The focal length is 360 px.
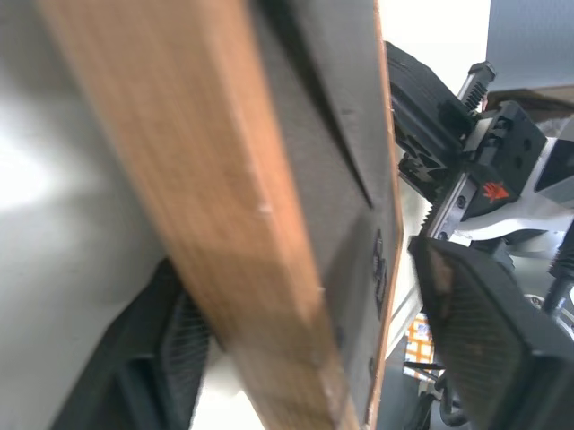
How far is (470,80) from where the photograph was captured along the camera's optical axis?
183mm

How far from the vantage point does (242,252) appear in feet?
0.185

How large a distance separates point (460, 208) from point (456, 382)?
0.332 ft

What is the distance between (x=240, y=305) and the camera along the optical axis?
62mm

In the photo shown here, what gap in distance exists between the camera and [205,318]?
0.226 feet

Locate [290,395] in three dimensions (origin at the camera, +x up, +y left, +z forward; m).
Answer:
(-0.037, -0.001, 0.073)

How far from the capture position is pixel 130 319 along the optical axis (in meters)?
0.066

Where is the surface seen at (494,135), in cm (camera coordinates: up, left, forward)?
(3.6, -9.1, 15.4)

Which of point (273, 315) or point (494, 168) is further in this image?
point (494, 168)

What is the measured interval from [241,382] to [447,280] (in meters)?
0.052

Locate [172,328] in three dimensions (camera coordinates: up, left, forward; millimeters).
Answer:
(-20, 20, 63)

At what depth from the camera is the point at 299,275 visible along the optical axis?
0.184ft

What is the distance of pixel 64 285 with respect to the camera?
0.075m

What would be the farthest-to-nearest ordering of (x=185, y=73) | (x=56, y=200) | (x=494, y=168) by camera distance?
(x=494, y=168) > (x=56, y=200) > (x=185, y=73)

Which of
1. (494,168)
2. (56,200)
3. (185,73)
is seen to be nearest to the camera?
(185,73)

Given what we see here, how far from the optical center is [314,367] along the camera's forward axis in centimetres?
6.5

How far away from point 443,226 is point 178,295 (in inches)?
4.90

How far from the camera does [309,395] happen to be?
0.232ft

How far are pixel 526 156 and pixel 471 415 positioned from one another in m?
0.132

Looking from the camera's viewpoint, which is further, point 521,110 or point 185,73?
point 521,110

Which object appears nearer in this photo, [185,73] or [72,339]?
[185,73]

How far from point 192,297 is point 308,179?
0.032 meters
